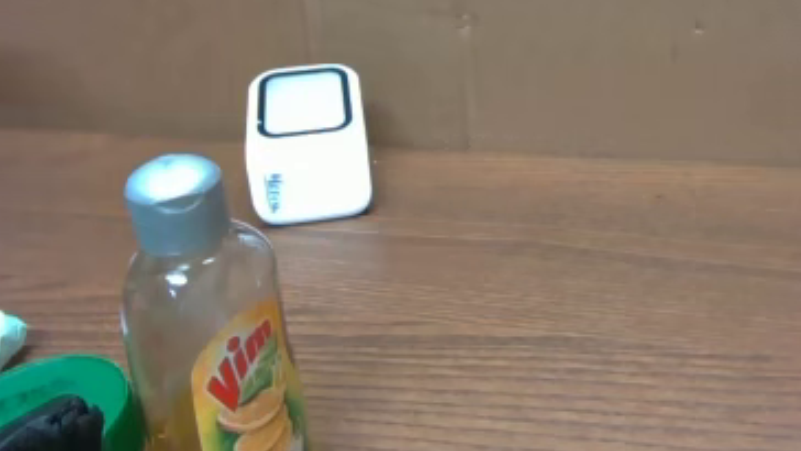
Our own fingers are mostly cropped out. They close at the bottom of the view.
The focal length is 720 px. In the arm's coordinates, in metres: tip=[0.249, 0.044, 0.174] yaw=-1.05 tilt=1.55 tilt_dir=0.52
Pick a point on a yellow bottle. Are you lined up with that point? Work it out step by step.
Yellow bottle: pixel (212, 368)
Where the gripper would land, going straight down: below the image
Gap right in the image ≈ -0.096 m
Gap up in the image ≈ 0.123 m
Image right, in the arm's axes = (cos(yaw), sin(yaw)) = (cos(-1.05), sin(-1.05)) = (0.498, -0.867)
Image up, in the arm's axes = (-sin(yaw), cos(yaw)) = (0.867, 0.498)
Move = gap right × image right + gap up × image up = -0.096 × (0.498, -0.867) + 0.123 × (0.867, 0.498) = (0.059, 0.144) m
New position = tip + move = (0.249, 0.044) + (0.059, 0.144) = (0.308, 0.188) m
Length of the move = √(0.059² + 0.144²) = 0.156 m
Lined up (within 0.02 m)? 0.156 ≥ 0.02, so no
